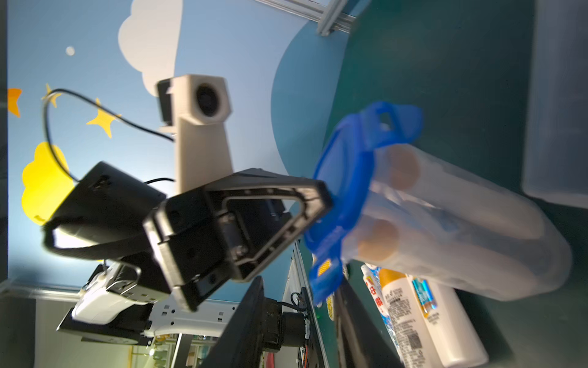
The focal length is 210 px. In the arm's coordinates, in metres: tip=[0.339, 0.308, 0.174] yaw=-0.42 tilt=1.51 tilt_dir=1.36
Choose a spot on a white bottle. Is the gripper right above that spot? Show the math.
White bottle: pixel (415, 343)
Spot straight below the gripper: (554, 329)
Gap right in the picture ≈ -0.091 m
Gap up in the picture ≈ 0.012 m, ignoring height (the point only appears below the landing spot because of the viewpoint)
Picture right, in the arm's axes = (cos(yaw), sin(yaw)) = (cos(-0.42), sin(-0.42)) = (0.913, -0.408)
Picture up, in the arm's axes = (-sin(yaw), cos(yaw)) = (0.408, 0.913)
Move = gap right × picture right + gap up × picture up = -0.091 × (0.913, -0.408) + 0.012 × (0.408, 0.913) = (-0.078, 0.048) m
Target = tip + move = (0.339, 0.308) + (-0.078, 0.048) = (0.261, 0.356) m
Length of the move = √((-0.078)² + 0.048²) = 0.092 m
Lined up (within 0.02 m)? 0.092 ≥ 0.02, so no
